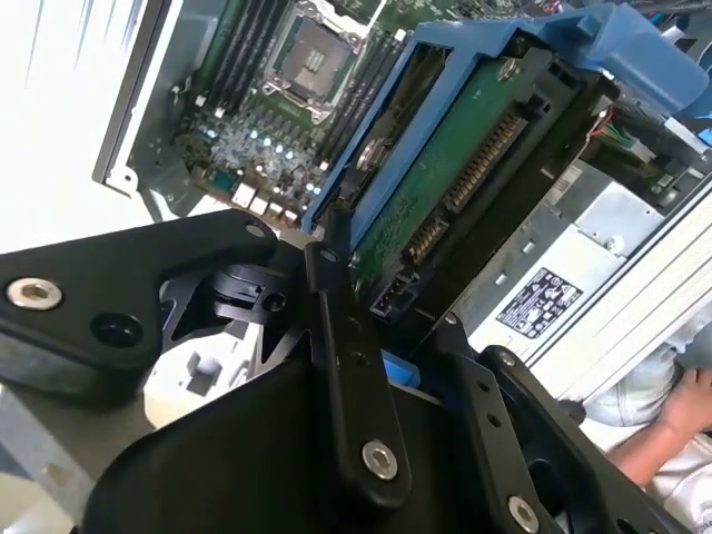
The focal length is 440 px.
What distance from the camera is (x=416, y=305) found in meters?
0.12

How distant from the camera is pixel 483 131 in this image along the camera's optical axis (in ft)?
0.35

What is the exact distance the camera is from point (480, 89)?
116mm

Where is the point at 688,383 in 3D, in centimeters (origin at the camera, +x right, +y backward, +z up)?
(67.8, -88.4, -24.0)

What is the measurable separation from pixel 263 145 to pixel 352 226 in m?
0.36

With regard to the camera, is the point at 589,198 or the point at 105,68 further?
the point at 105,68

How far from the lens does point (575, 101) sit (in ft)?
0.31

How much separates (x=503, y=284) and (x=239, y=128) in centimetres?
31.1

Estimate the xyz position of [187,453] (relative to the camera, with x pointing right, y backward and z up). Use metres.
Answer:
(-0.023, -0.062, -0.027)

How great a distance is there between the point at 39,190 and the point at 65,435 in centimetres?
58.0

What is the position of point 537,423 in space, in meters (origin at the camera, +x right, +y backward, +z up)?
(0.043, -0.103, -0.037)

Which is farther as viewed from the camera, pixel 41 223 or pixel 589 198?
pixel 41 223

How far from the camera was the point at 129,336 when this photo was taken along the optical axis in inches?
2.71

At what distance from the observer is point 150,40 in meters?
0.29

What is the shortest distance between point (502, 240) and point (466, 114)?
0.119 ft

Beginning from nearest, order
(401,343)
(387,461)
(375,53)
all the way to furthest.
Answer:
(387,461), (401,343), (375,53)

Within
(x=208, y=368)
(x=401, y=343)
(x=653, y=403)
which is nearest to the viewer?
(x=401, y=343)

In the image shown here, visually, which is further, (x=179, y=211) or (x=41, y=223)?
(x=41, y=223)

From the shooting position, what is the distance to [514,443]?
85 millimetres

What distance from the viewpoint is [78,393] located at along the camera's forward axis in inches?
2.48

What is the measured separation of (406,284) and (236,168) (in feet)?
1.35

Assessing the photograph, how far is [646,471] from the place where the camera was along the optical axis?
2.674ft

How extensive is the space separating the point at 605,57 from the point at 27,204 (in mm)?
629
